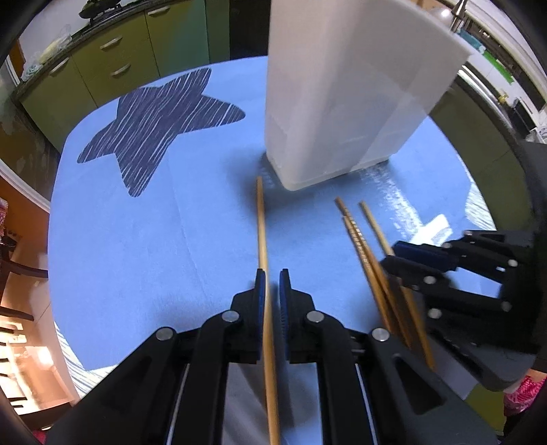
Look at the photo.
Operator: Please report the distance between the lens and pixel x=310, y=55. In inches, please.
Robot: 2.6
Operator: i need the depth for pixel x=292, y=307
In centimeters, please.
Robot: 8.6
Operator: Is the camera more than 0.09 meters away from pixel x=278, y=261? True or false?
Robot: true
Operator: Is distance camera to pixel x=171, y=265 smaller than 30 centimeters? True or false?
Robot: true
